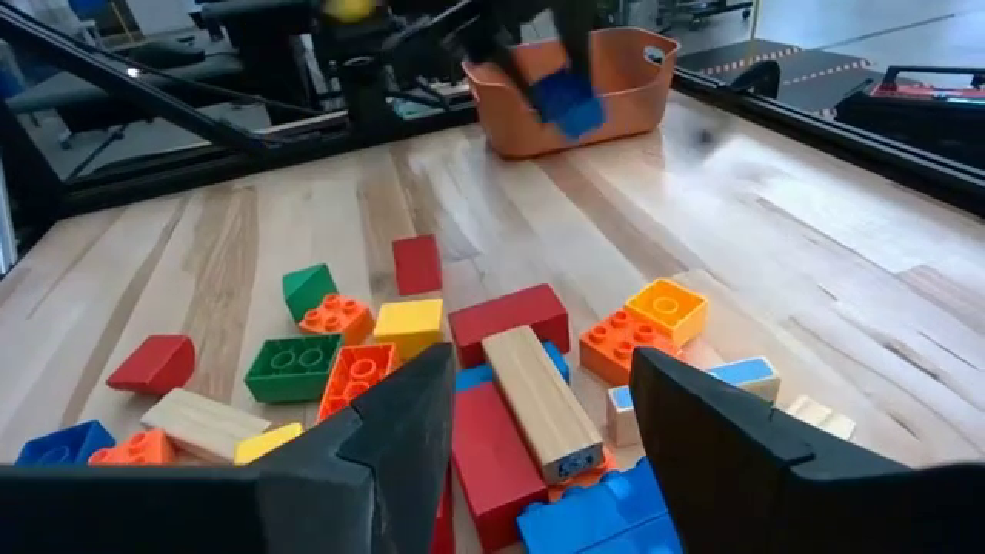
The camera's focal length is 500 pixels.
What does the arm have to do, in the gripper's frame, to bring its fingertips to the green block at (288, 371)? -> Left by 12.6 cm / down by 8.5 cm / forward by 14.0 cm
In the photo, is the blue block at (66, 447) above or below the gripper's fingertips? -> Below
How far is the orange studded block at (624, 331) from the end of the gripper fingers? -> 16.1 cm
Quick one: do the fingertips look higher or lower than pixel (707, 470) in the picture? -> Higher
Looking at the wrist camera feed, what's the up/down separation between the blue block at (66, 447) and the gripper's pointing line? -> Down by 10.7 cm
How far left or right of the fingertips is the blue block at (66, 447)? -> Left by 22.5 cm
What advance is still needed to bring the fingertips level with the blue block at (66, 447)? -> 10.3 cm
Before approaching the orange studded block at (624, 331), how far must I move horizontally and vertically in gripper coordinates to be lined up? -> Right by 5.4 cm / down by 6.1 cm
